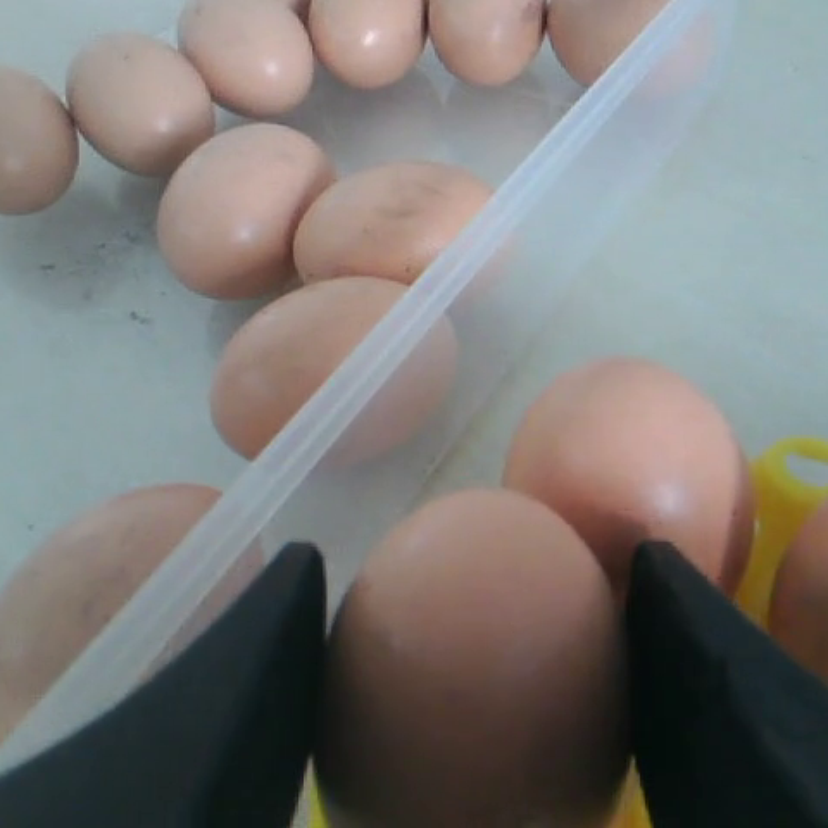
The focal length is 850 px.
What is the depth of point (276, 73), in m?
0.289
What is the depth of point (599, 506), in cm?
13.6
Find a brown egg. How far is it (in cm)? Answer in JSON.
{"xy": [476, 711], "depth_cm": 9.1}
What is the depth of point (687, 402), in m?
0.145
